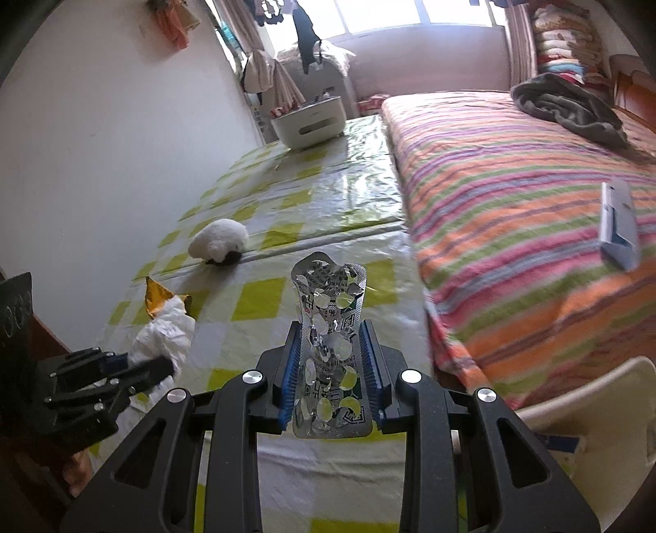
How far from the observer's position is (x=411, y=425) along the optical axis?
6.3 centimetres

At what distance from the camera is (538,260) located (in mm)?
169

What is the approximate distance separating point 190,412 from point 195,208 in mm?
667

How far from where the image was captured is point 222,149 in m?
1.067

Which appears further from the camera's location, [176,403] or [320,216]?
[320,216]

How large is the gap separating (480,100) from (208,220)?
1021mm

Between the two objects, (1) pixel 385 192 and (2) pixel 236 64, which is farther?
(2) pixel 236 64

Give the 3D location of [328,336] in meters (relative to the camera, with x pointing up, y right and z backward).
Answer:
(-0.031, -0.001, -0.112)

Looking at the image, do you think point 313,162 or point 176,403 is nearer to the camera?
point 176,403

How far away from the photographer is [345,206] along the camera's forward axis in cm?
34.6

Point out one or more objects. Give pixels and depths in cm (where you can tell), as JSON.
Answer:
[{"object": "striped bed", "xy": [513, 185], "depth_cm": 25.4}, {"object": "wrapper", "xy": [156, 293], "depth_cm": 26.7}, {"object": "blue-white box", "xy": [617, 224]}, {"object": "used silver blister pack", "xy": [328, 287], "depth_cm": 12.5}]

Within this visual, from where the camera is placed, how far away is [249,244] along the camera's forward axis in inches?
13.93

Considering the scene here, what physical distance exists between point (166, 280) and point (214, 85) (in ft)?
3.938

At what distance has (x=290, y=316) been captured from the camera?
9.01 inches

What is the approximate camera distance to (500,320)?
0.165 m

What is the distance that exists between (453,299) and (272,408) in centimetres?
19.8

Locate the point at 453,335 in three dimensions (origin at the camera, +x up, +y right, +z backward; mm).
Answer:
(-58, 107, -195)

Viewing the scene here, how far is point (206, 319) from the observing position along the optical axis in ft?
0.859
